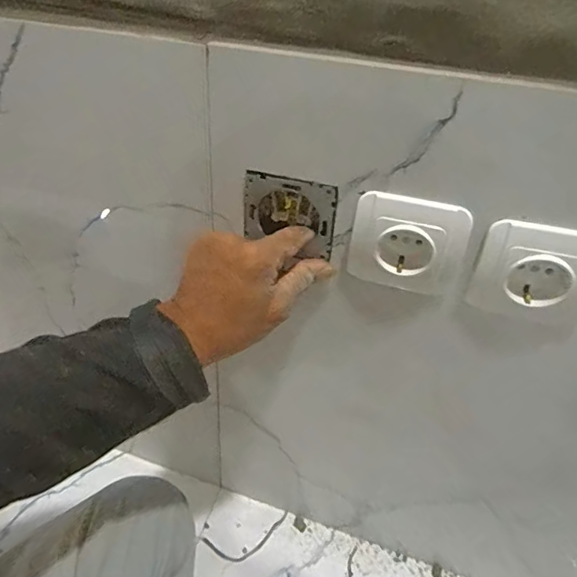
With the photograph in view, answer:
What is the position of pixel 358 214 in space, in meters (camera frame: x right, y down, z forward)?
(0.051, -0.055, 0.358)

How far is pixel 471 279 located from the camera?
1.187 feet

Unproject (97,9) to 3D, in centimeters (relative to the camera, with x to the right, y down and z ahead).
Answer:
(-13.8, -20.3, 33.3)

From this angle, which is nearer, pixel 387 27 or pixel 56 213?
pixel 387 27

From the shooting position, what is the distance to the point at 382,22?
29.2cm

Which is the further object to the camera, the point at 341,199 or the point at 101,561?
the point at 101,561

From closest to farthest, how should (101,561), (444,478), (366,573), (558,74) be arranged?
1. (558,74)
2. (101,561)
3. (444,478)
4. (366,573)

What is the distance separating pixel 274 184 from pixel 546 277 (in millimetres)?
208

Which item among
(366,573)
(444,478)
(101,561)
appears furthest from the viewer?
(366,573)

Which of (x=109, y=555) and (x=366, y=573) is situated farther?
(x=366, y=573)

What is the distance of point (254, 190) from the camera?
0.372 m

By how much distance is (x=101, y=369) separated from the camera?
1.088 ft

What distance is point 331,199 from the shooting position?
36.1 centimetres

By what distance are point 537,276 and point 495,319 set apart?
43mm

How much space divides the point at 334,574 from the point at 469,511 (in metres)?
0.195

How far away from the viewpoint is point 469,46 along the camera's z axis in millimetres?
292

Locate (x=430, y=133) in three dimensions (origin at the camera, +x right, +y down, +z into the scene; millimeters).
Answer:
(91, -99, 312)

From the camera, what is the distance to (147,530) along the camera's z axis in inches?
20.44

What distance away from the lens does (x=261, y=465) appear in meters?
0.693

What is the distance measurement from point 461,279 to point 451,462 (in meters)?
0.276

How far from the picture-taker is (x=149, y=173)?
517mm

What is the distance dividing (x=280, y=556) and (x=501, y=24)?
630mm

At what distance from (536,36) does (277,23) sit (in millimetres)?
154
